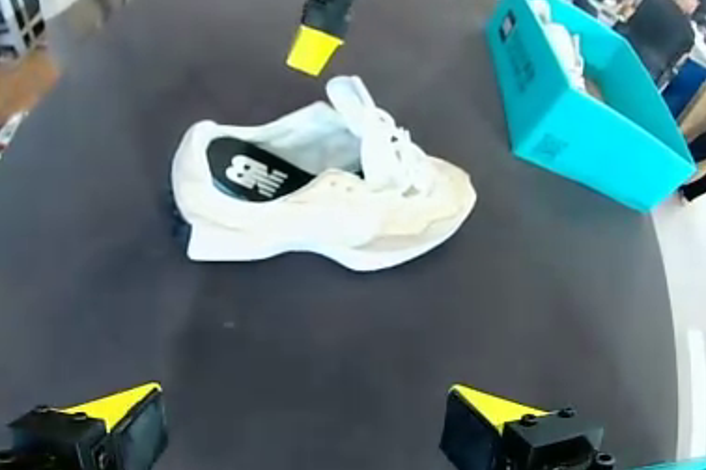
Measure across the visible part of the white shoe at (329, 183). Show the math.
Actual size ≈ 20.7 cm
Edges: (193, 227), (423, 153)
Size in pixels = √((423 - 193)² + (227 - 153)²) = 242 px
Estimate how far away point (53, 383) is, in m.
0.281
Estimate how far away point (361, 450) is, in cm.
29.7
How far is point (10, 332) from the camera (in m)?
0.290
